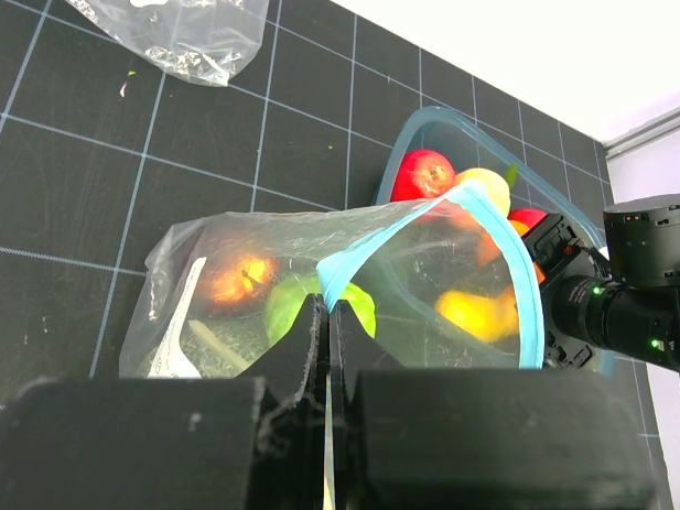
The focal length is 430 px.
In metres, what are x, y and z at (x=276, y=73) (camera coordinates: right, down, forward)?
(-0.072, -0.204, 0.484)

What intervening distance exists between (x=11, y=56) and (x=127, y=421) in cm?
44.4

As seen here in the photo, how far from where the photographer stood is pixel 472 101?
0.66 m

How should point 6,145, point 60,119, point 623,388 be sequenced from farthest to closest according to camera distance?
1. point 623,388
2. point 60,119
3. point 6,145

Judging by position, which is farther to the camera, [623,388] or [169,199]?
[623,388]

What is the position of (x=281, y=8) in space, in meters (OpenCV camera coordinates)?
(-0.070, -0.297, 0.518)

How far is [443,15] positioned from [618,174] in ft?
1.66

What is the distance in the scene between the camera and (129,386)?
0.03m

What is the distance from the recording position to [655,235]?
0.915ft

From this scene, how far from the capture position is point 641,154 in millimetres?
820

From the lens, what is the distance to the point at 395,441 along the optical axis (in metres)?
0.03

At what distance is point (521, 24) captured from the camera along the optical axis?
61.4 cm

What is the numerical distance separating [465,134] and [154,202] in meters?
0.34

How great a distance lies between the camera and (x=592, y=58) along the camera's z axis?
0.67 m

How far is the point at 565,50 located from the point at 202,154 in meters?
0.57

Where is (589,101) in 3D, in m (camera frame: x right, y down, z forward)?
(0.438, -0.269, 0.756)

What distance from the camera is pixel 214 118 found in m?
0.43

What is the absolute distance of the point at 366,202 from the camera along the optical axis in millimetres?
494

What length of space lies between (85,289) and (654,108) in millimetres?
923

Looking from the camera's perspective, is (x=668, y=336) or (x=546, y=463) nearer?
(x=546, y=463)

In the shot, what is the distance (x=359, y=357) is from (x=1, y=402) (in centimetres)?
31.1

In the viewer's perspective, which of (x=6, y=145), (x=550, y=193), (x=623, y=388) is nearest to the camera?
(x=6, y=145)
